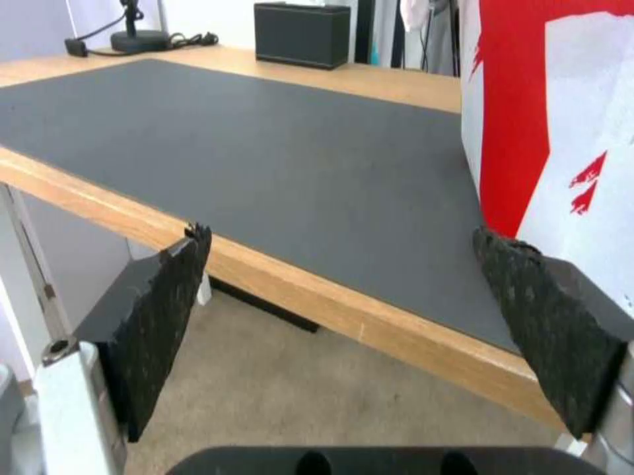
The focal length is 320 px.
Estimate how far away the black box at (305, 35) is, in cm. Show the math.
True size: about 22.8 cm
Edge pixels: (255, 33), (348, 38)
Apparent size = sqrt((348 - 255)^2 + (38 - 33)^2) = 93 px
Depth = focal length * true size / apparent size = 320 * 22.8 / 93 = 78.5 cm
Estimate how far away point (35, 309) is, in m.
0.998
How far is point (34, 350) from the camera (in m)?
1.041
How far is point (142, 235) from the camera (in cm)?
31.8
